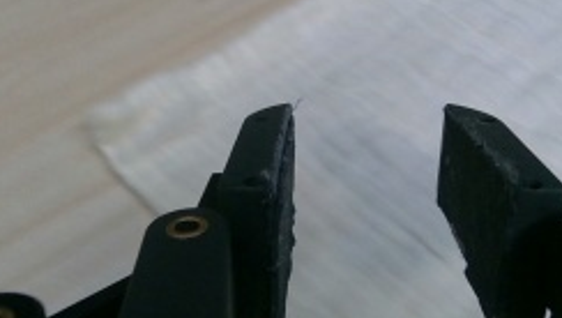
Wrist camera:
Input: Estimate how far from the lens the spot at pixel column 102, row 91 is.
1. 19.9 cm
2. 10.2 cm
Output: 1
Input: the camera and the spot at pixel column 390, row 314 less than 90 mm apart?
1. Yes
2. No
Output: 2
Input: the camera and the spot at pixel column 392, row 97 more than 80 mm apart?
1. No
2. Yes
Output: 2
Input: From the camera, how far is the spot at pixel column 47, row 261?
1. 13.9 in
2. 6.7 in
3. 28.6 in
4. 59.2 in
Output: 2
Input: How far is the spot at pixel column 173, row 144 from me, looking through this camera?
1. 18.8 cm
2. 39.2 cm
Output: 1
